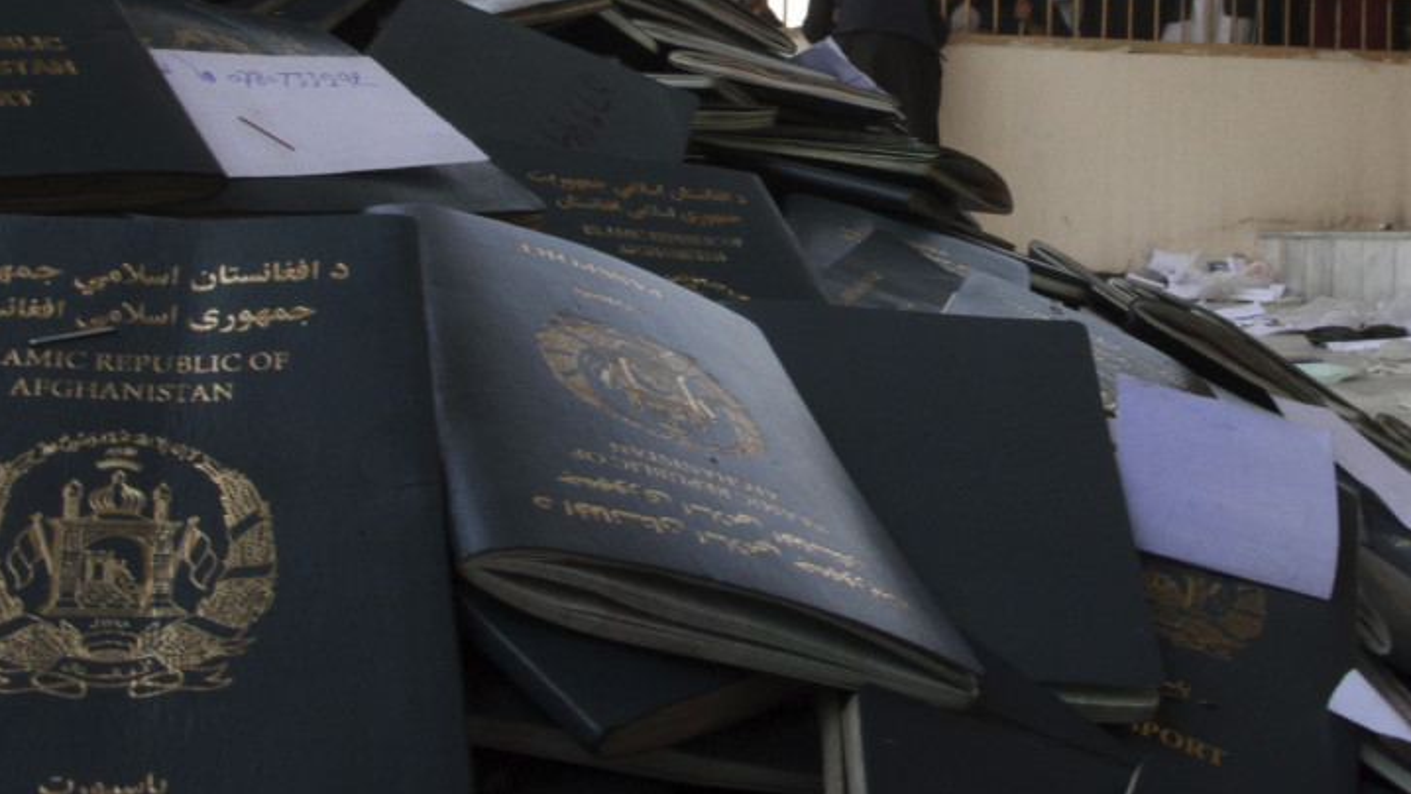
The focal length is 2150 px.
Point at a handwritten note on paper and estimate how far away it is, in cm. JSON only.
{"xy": [309, 114], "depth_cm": 39.8}
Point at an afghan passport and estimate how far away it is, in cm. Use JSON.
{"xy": [661, 470], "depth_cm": 33.7}
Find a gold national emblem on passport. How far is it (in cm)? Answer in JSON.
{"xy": [109, 567], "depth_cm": 31.8}
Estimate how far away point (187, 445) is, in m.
0.326
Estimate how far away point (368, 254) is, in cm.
34.5
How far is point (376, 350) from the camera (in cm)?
33.6
